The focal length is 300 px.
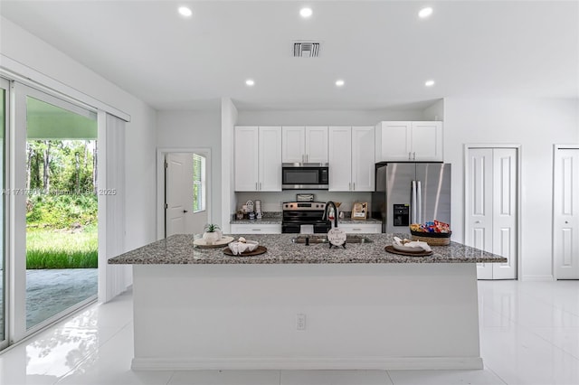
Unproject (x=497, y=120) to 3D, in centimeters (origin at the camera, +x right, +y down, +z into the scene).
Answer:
(296, -102, 433)

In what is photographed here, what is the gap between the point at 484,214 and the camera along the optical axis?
4.35 m

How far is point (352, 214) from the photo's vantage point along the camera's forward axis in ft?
15.2

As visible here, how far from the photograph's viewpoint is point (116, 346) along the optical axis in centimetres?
253

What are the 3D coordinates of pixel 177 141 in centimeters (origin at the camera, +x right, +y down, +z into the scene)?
(-180, -83, 491)

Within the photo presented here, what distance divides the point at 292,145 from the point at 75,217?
2.85 meters

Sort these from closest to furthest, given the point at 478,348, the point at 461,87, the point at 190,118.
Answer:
the point at 478,348 → the point at 461,87 → the point at 190,118

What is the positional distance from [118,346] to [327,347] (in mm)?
1736

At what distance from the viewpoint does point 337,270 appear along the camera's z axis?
7.23 ft

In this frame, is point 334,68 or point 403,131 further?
point 403,131

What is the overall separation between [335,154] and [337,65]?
1.65 metres

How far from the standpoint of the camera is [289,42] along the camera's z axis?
264 centimetres

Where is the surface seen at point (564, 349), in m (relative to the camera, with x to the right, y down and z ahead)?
(2.25, 1.28, 2.49)

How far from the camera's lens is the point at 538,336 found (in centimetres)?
271

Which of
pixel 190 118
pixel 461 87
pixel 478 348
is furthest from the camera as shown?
pixel 190 118

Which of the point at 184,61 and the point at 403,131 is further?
the point at 403,131

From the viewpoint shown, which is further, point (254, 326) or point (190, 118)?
point (190, 118)

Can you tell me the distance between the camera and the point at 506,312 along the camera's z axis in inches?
128

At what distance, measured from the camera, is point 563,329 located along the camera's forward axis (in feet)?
9.36

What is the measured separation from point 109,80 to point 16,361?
289cm

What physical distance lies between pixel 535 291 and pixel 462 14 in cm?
360

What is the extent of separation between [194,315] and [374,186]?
3.26m

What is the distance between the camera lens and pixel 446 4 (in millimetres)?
2125
